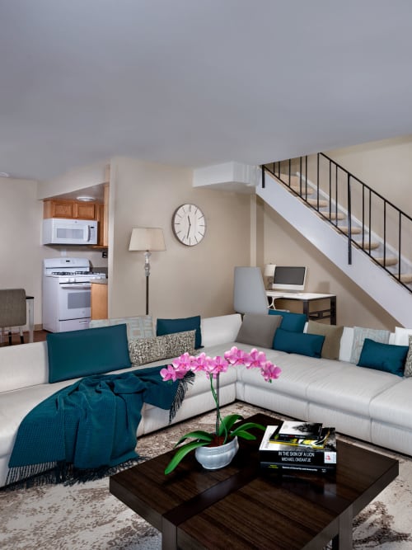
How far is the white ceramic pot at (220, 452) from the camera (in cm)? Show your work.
Opposite edges: (195, 457), (239, 446)
Real size ≈ 19.9 cm
Size in the image = √((239 - 195)² + (457 - 446)²) = 45 px
Focal length ≈ 430 px
Distance = focal length · real size / size in the image = 430 · 19.9 / 45 = 190.2 cm
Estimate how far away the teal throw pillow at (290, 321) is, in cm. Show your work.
Opposite edges: (268, 314), (307, 320)
Real size ≈ 37.6 cm
Size in the image = √((307 - 268)² + (320 - 314)²) = 39 px
Distance = focal length · real size / size in the image = 430 · 37.6 / 39 = 414.6 cm
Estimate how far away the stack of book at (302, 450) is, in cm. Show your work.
Opposite edges: (259, 445), (337, 450)
Real size ≈ 33.8 cm
Size in the image = √((337 - 259)² + (450 - 445)²) = 78 px
Distance = focal length · real size / size in the image = 430 · 33.8 / 78 = 186.3 cm
